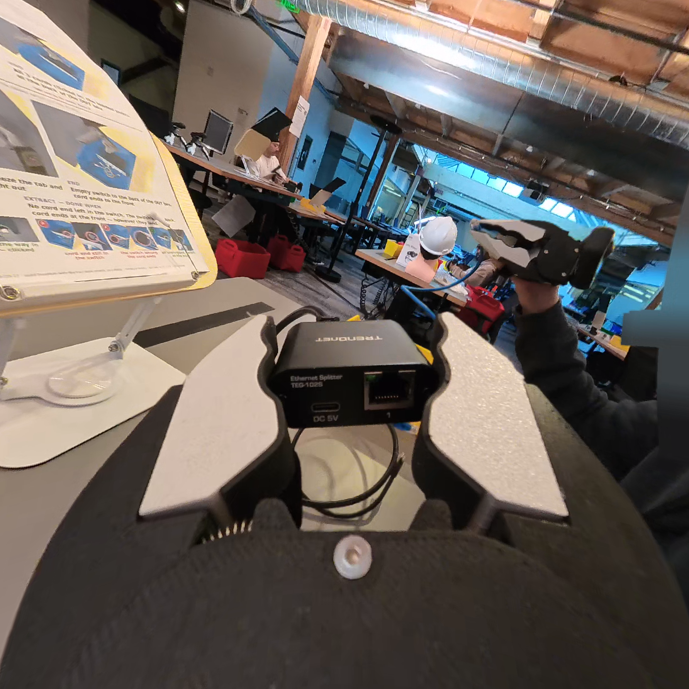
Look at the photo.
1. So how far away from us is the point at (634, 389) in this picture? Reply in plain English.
Roughly 223.9 cm from the viewpoint.
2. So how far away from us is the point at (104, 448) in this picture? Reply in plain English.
Roughly 36.5 cm from the viewpoint.
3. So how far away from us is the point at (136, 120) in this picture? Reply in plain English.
Roughly 43.5 cm from the viewpoint.
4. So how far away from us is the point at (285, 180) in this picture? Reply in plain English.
Roughly 315.7 cm from the viewpoint.
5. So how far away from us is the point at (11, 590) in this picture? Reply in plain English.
Roughly 24.6 cm from the viewpoint.
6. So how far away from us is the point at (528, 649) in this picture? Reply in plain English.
Roughly 4.0 cm from the viewpoint.
